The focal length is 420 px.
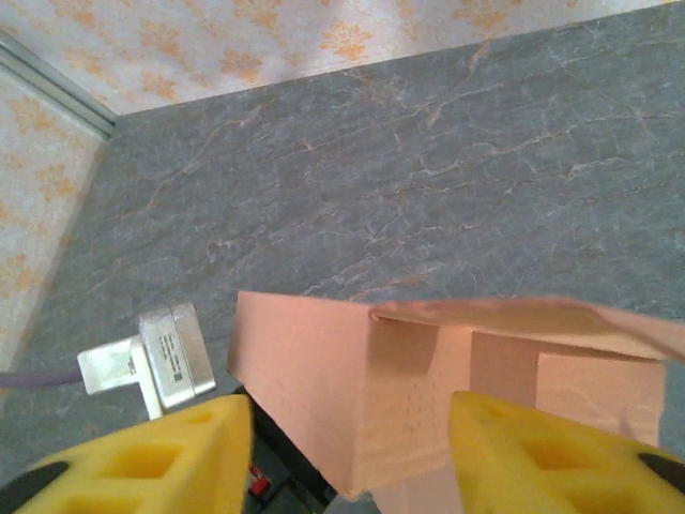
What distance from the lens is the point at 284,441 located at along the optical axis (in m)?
0.19

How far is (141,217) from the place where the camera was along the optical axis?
1.758 ft

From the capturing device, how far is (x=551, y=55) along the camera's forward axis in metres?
0.38

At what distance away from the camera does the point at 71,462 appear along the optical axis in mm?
64

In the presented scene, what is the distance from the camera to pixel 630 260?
0.956 feet

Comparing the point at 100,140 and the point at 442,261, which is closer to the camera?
the point at 442,261

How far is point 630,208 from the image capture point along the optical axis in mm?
303

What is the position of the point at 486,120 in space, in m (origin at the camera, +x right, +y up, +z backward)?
(0.127, 0.121, -0.379)

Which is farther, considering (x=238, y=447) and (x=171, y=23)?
(x=171, y=23)

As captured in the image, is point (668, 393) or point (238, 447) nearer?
point (238, 447)

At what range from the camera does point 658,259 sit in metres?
0.28

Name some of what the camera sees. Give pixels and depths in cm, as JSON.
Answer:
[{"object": "grey tag", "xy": [161, 359], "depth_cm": 17.2}]

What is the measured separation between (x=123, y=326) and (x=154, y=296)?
52mm

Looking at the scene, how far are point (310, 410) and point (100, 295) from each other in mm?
504

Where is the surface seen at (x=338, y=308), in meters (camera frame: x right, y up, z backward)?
(-0.002, -0.014, -0.107)

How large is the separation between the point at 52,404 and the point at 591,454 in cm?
58.2

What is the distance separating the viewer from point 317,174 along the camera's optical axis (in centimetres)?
43.9

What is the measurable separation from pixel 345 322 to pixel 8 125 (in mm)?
661
